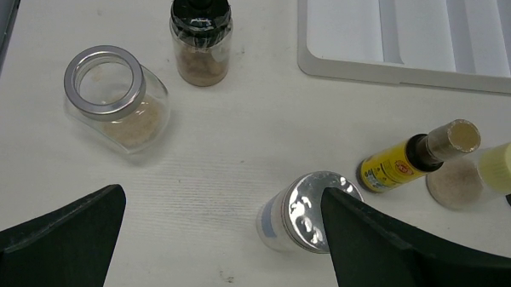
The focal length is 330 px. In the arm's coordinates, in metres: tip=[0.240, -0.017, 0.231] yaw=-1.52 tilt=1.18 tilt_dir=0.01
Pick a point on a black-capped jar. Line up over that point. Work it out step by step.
Black-capped jar: at (201, 39)
Going straight down, the gripper lands at: (210, 229)
Gap right in the image ≈ -0.015 m
Gap up in the image ≈ 0.167 m
Image right, in the arm's axes = (cos(yaw), sin(yaw)) = (cos(-1.52), sin(-1.52)) = (0.051, -0.999)
Image up, in the arm's axes = (-sin(yaw), cos(yaw)) = (0.999, 0.051)
Move = gap right × image right + gap up × image up = -0.015 × (0.051, -0.999) + 0.167 × (0.999, 0.051) = (0.166, 0.024) m
Target = tip + move = (0.240, -0.017) + (0.166, 0.024) = (0.406, 0.007) m
Distance to move = √(0.166² + 0.024²) = 0.168 m
Already lined up (within 0.02 m)? 0.168 ≥ 0.02, so no
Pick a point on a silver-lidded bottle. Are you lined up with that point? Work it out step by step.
Silver-lidded bottle: at (305, 220)
Going straight down, the gripper lands at: (210, 229)
Gap right in the image ≈ 0.062 m
Gap up in the image ≈ -0.004 m
Image right, in the arm's axes = (cos(yaw), sin(yaw)) = (cos(-1.52), sin(-1.52)) = (0.051, -0.999)
Image up, in the arm's axes = (-sin(yaw), cos(yaw)) = (0.999, 0.051)
Move = gap right × image right + gap up × image up = 0.062 × (0.051, -0.999) + (-0.004) × (0.999, 0.051) = (-0.001, -0.062) m
Target = tip + move = (0.240, -0.017) + (-0.001, -0.062) = (0.239, -0.079) m
Distance to move = √((-0.001)² + (-0.062)²) = 0.062 m
Lined up (within 0.02 m)? 0.062 ≥ 0.02, so no
